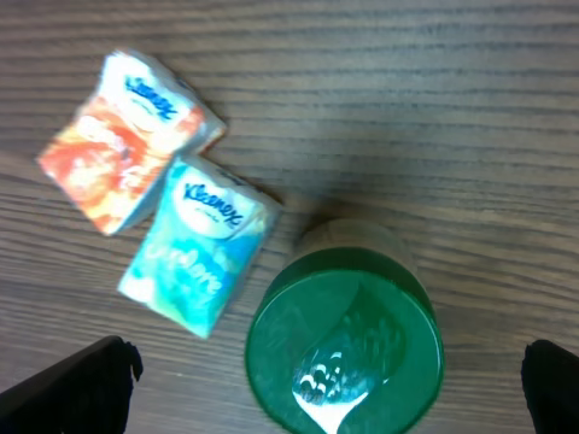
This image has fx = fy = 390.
Q1. What is the separation between the fingertips and the orange pack at pixel x=142, y=122?
A1. 13.6 cm

Q2. How should I move, left or right, to get my gripper in line with the teal tissue pack at pixel x=215, y=217?
A2. Left

Q3. For this frame, decide whether the end effector is aligned with the green lid to within 4 cm.
A3. Yes

Q4. How far ahead, along the approach direction, is the teal tissue pack at pixel x=215, y=217 from the gripper fingers?
A4. 8.6 cm

